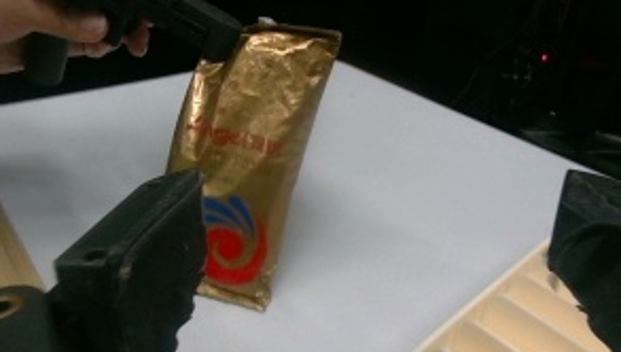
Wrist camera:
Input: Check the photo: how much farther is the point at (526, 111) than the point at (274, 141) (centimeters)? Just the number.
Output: 160.5
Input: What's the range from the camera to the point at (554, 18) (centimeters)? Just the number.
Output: 177.9
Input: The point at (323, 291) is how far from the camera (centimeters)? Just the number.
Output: 32.1
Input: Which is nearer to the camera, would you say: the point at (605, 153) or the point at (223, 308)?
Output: point at (223, 308)
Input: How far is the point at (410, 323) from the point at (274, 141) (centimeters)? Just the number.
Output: 14.8
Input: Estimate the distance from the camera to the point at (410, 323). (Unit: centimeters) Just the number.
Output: 30.0
